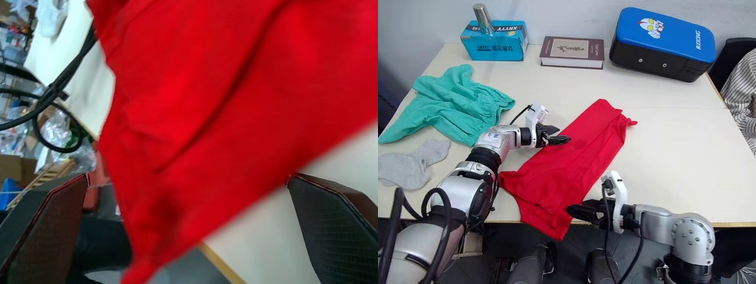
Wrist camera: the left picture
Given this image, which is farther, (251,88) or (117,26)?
(117,26)

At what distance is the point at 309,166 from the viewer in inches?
3.80

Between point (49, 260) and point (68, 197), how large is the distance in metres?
0.02

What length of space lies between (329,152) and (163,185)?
2.81 inches

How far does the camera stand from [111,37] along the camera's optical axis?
22.4 centimetres

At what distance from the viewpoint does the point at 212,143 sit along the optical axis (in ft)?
0.39

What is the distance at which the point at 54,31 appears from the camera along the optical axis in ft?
1.45

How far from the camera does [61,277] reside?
0.07 meters

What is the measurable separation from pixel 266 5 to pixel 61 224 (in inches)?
3.92

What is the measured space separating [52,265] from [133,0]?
0.19 m

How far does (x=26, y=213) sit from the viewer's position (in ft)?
0.21

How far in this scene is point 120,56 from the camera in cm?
19.8

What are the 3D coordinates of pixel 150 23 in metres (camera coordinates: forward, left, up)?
(0.181, 0.025, 0.077)

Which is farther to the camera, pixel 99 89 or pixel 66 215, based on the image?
pixel 99 89

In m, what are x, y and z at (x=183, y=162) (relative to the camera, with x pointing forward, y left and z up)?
(0.127, 0.003, -0.010)

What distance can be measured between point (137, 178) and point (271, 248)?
0.270 feet

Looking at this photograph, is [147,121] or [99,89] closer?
[147,121]

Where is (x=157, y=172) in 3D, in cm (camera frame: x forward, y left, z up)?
(13.8, 1.6, -1.5)

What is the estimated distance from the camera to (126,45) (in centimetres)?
19.5

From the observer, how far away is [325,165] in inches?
3.72

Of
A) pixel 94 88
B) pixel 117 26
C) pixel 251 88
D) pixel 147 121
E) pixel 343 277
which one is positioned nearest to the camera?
pixel 343 277

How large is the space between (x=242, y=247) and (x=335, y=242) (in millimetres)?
44

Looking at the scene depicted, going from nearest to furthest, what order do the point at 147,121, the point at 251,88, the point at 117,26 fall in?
the point at 251,88 → the point at 147,121 → the point at 117,26
